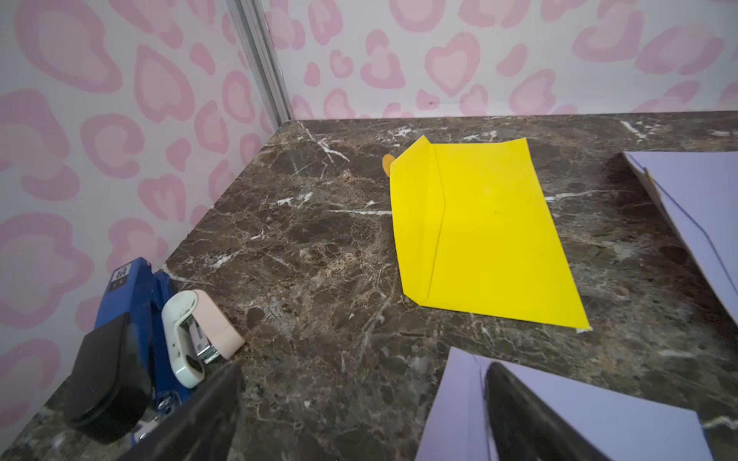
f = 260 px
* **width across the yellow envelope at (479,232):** 14.2 cm
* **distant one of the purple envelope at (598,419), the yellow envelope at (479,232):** The yellow envelope
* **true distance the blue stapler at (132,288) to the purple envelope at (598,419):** 31.5 cm
